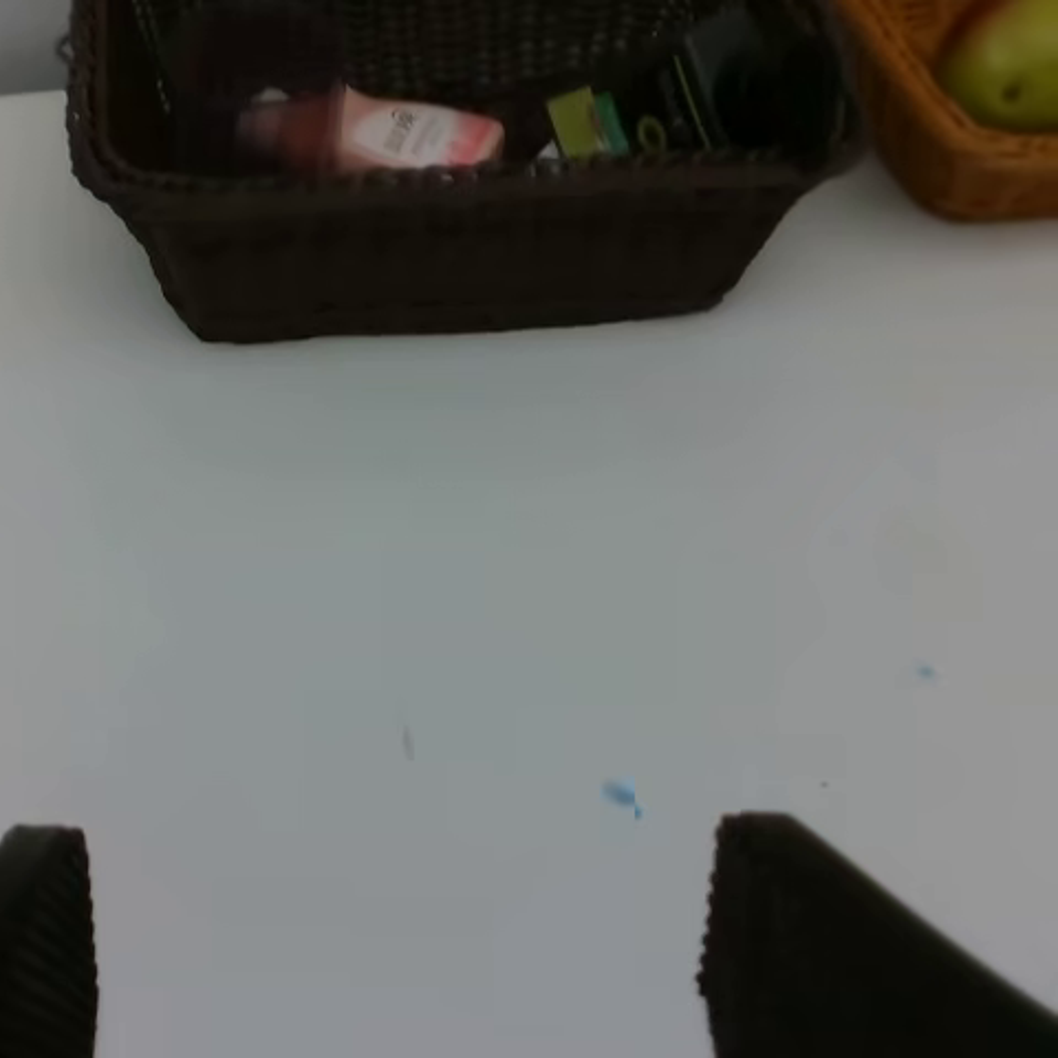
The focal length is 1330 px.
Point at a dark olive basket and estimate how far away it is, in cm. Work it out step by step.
Location: (452, 241)
Edge pixels: (73, 171), (838, 171)
Size in the image = 838 − 73 = 765 px
True size ≈ 27.3 cm
Depth = focal length × true size / size in the image = 1330 × 27.3 / 765 = 47.5 cm
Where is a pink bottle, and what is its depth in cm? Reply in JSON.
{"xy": [366, 131], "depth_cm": 58.0}
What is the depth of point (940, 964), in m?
0.091
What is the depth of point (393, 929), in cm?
42.1
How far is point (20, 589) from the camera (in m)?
0.491
